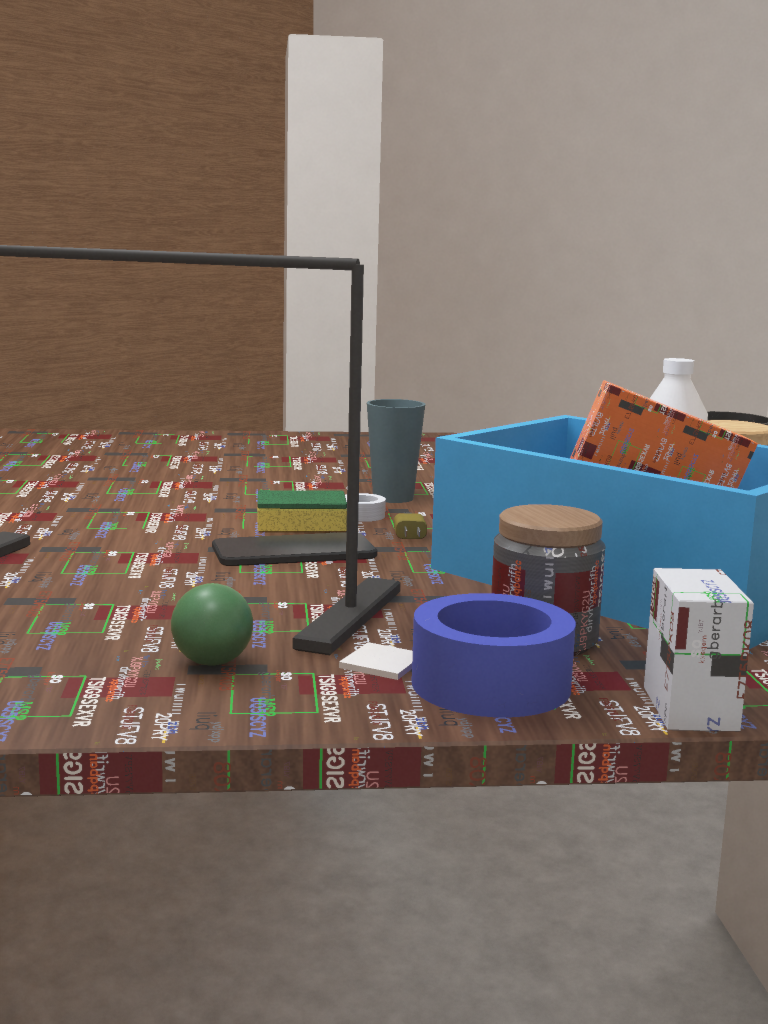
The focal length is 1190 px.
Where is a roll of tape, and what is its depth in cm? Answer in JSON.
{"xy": [493, 662], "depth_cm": 74.3}
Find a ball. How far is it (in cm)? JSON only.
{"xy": [212, 624], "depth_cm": 79.6}
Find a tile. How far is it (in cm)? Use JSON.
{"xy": [379, 661], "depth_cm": 82.9}
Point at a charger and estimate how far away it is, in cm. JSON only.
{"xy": [410, 526], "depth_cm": 116.6}
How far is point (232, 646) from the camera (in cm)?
80.5
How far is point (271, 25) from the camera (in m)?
4.365
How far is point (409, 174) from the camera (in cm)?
435.1
